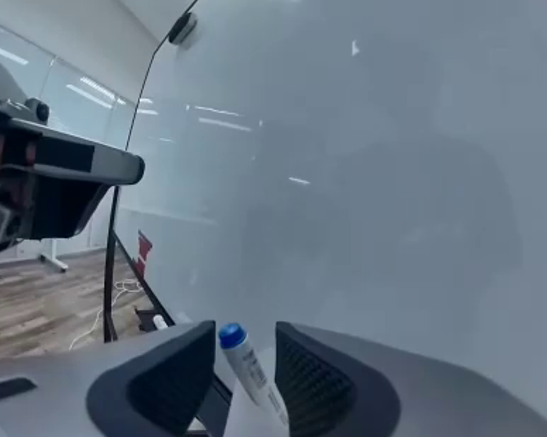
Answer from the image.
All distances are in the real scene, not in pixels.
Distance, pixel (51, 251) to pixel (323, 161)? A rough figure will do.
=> 285 cm
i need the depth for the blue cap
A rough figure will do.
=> 9 cm
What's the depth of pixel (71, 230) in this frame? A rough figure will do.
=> 13 cm
